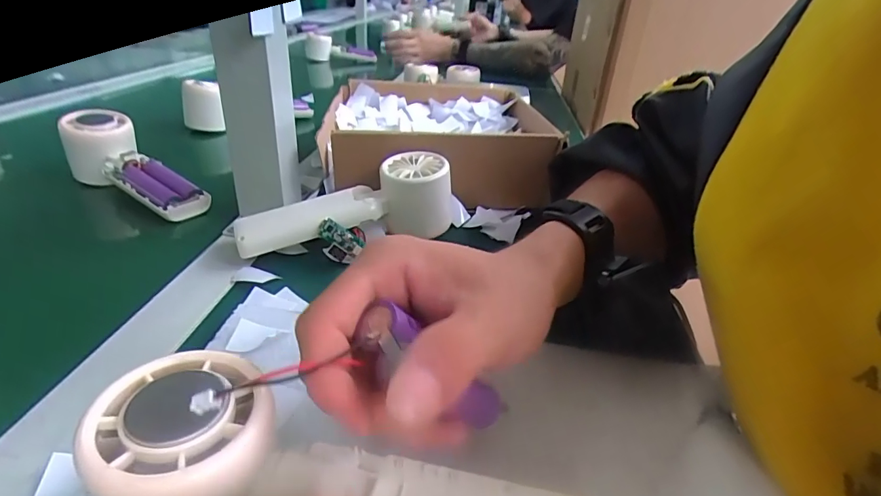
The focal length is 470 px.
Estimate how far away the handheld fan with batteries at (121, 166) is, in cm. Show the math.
Edge pixels: (66, 113), (180, 222)
True size ~ 14.1 cm
Size in pixels = sqrt((180 - 66)**2 + (222 - 113)**2) = 158 px
Distance from the camera = focal length * true size / size in pixels = 470 * 14.1 / 158 = 41.9 cm
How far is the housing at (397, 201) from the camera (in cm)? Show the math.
Edge pixels: (233, 222), (452, 198)
True size ~ 16.9 cm
Size in pixels = sqrt((452 - 233)**2 + (222 - 198)**2) = 220 px
Distance from the camera = focal length * true size / size in pixels = 470 * 16.9 / 220 = 36.1 cm
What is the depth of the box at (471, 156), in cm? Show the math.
Edge pixels: (323, 118), (559, 151)
True size ~ 25.2 cm
Size in pixels = sqrt((559 - 323)**2 + (151 - 118)**2) = 238 px
Distance from the camera = focal length * true size / size in pixels = 470 * 25.2 / 238 = 49.8 cm
